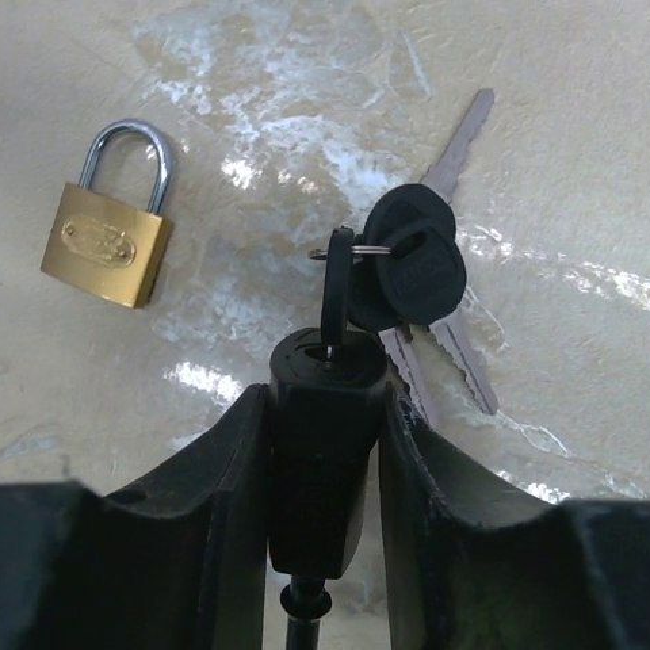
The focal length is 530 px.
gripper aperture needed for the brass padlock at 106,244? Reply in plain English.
The brass padlock at 106,244 is roughly 3.7 centimeters across.
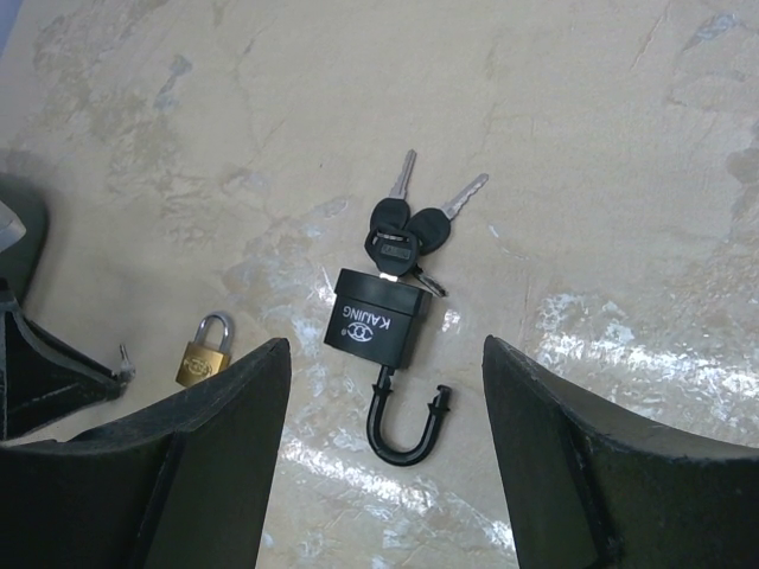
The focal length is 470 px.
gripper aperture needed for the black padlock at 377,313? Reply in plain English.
The black padlock at 377,313 is roughly 5.3 centimeters across.
